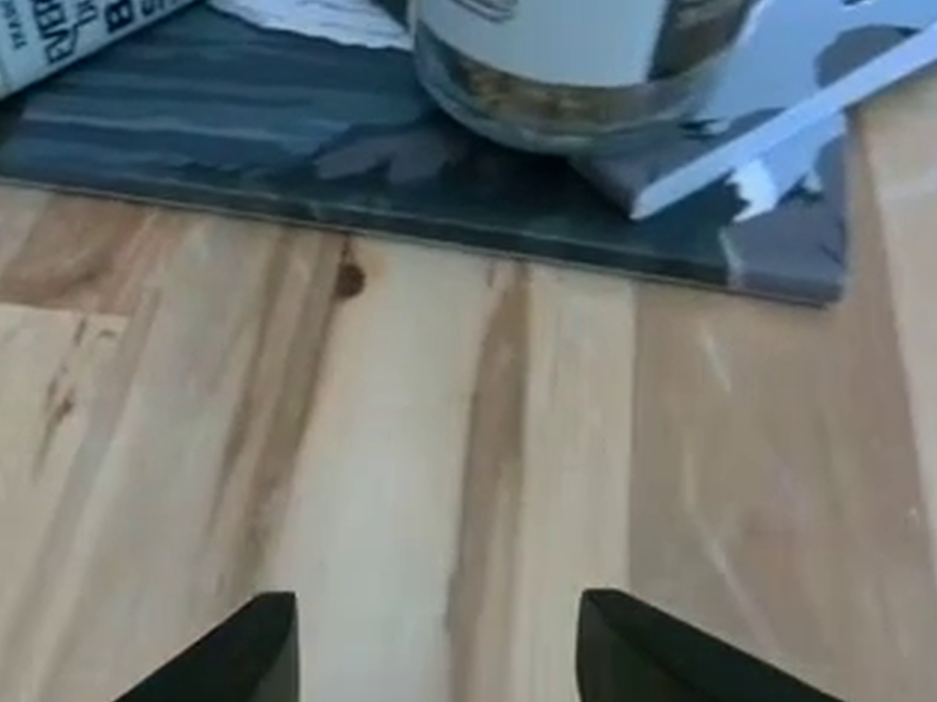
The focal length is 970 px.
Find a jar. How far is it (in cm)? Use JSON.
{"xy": [574, 22], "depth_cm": 14.5}
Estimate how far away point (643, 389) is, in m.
0.158
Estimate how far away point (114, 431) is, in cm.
15.9
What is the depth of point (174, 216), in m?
0.185
